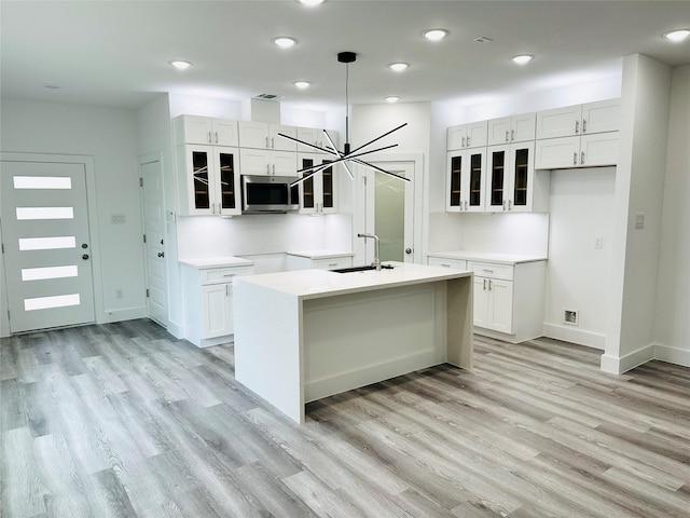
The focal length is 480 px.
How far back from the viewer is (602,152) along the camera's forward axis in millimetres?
4465

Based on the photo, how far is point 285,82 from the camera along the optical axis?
15.5 feet

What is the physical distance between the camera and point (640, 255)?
14.0 ft

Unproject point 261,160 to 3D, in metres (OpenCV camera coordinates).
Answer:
(-0.97, -1.14, 5.50)

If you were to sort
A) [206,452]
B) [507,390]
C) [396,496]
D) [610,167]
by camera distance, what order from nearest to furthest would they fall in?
[396,496]
[206,452]
[507,390]
[610,167]

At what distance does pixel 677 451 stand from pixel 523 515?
4.30 feet

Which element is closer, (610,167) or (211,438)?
(211,438)

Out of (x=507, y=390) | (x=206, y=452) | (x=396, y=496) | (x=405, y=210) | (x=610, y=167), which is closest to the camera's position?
(x=396, y=496)

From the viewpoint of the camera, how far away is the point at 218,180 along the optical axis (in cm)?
521

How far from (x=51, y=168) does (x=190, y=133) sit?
2009mm

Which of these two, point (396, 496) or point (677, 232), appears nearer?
point (396, 496)

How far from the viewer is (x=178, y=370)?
14.3 ft

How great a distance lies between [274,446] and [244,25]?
274 centimetres

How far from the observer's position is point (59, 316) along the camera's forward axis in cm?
586

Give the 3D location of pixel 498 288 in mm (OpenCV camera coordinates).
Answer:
(1652, 319, 5117)

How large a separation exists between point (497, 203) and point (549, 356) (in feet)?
5.79

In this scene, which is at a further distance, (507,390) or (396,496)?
(507,390)

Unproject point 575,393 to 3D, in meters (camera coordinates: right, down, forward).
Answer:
(1.83, 1.07, 3.79)

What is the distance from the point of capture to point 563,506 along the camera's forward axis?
7.79ft

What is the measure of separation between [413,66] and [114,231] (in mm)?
4291

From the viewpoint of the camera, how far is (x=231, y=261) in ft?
17.0

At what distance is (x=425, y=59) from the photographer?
3.99 meters

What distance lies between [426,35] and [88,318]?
5.24m
